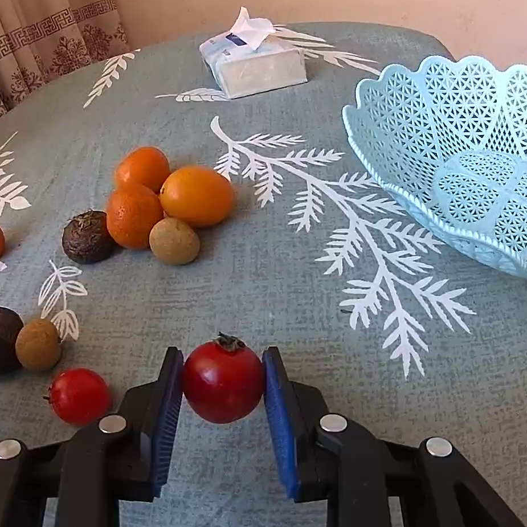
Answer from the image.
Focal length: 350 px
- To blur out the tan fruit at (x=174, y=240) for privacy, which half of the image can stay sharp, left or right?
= right
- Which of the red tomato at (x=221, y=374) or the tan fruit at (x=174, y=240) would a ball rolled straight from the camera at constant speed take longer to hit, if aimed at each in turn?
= the tan fruit
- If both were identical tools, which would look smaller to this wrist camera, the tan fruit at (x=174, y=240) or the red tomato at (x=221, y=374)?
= the tan fruit
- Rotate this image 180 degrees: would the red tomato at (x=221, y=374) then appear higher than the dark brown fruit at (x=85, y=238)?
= yes
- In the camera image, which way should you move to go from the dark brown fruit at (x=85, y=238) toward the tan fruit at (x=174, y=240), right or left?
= right
